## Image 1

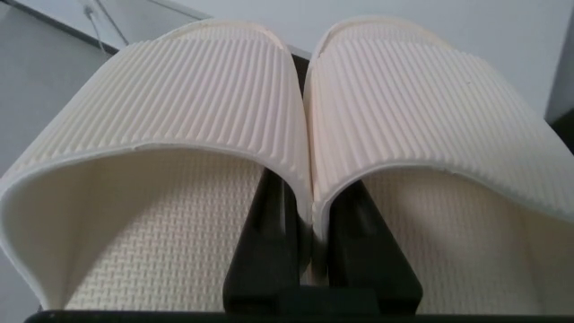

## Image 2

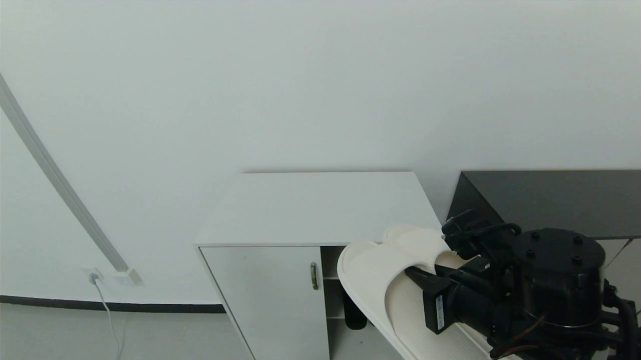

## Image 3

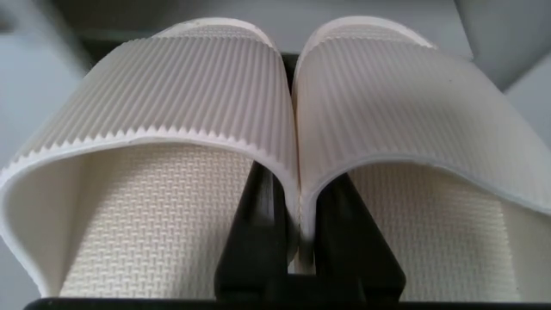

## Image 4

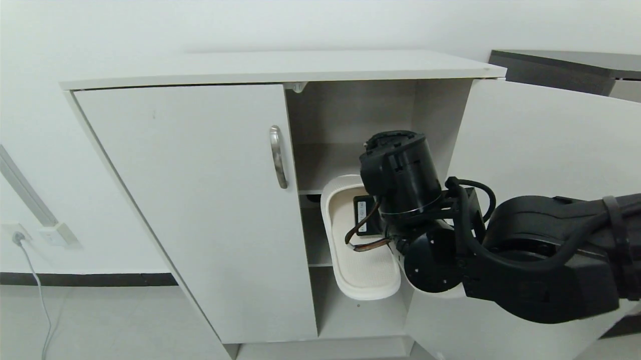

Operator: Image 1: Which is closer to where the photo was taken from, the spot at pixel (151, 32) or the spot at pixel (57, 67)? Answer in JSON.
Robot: {"answer": "spot at pixel (151, 32)"}
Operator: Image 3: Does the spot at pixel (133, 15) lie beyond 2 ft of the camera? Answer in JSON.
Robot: {"answer": false}
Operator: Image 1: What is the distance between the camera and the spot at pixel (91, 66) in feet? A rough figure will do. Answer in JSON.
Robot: {"answer_ft": 5}
